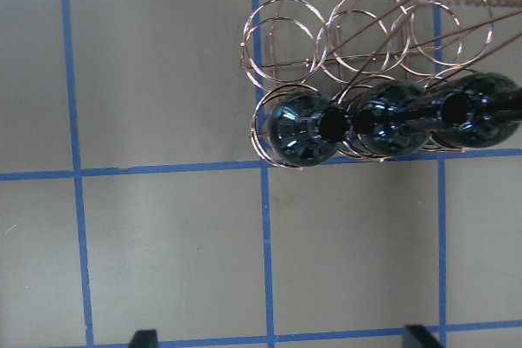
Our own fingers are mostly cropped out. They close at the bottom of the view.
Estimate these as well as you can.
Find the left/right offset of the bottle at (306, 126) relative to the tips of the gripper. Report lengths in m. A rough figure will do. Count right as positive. 0.03
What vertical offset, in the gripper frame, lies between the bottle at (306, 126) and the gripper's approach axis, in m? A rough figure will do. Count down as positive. -0.09
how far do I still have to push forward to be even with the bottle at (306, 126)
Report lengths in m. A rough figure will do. 0.14
